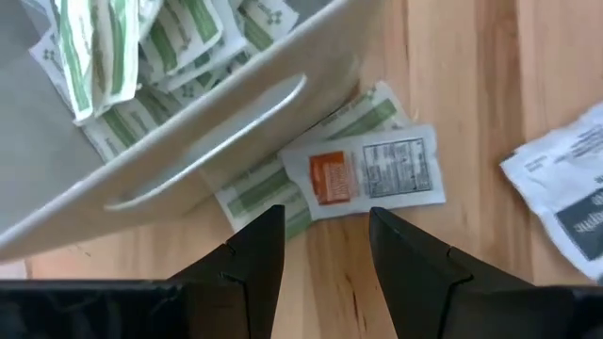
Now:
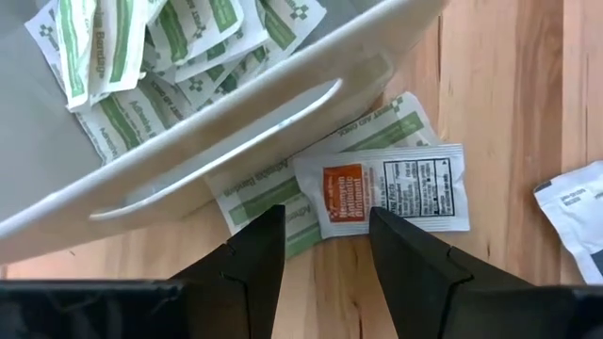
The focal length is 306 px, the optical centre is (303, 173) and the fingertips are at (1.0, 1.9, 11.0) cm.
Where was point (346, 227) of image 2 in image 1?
[334, 209]
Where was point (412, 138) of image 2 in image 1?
[387, 123]
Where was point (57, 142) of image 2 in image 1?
[67, 154]
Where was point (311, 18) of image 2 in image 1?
[285, 22]
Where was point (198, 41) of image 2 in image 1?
[185, 53]
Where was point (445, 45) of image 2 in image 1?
[411, 33]
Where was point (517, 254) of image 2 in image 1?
[492, 220]
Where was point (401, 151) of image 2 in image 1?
[378, 135]
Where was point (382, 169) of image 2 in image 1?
[362, 154]
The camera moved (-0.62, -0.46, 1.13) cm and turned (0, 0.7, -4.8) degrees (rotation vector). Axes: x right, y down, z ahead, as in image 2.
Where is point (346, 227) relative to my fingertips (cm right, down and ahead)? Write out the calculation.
Match in image 1: (334, 209)
Lens distortion: small
Without the rotation = (334, 209) rotated by (0, -0.7, 4.8) degrees = (327, 211)
Disparity in x = 327 - 346 = -19 px
Pixels from centre = 327 - 303 = 24 px
Depth = (focal length * move right - pixels from centre * move ahead) / disparity = (306 * (-0.62) - 24 * 1.13) / (-19) = (-189.72 - 27.12) / (-19) = -216.84 / (-19) = 11.4 cm
Right of the camera = (x - centre x) * depth / focal length = (346 - 303) * 11.4 / 306 = 1.6 cm
Down from the camera = (y - centre y) * depth / focal length = (227 - 173) * 11.4 / 306 = 2.0 cm
Offset = (right, down, depth) - fingertips = (1.6, 2.0, 11.4) - (1.0, 1.9, 11.0) = (0.6, 0.1, 0.4) cm
Between the fingers? yes
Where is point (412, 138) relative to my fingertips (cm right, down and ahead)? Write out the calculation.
Match in image 1: (387, 123)
Lens distortion: small
Without the rotation = (387, 123) rotated by (0, -0.7, 4.8) degrees = (387, 130)
Disparity in x = 387 - 412 = -25 px
Pixels from centre = 387 - 303 = 84 px
Depth = (focal length * move right - pixels from centre * move ahead) / disparity = (306 * (-0.62) - 84 * 1.13) / (-25) = (-189.72 - 94.92) / (-25) = -284.64 / (-25) = 11.4 cm
Right of the camera = (x - centre x) * depth / focal length = (412 - 303) * 11.4 / 306 = 4.1 cm
Down from the camera = (y - centre y) * depth / focal length = (138 - 173) * 11.4 / 306 = -1.3 cm
Offset = (right, down, depth) - fingertips = (4.1, -1.3, 11.4) - (1.0, 1.9, 11.0) = (3.1, -3.2, 0.4) cm
Between the fingers? no
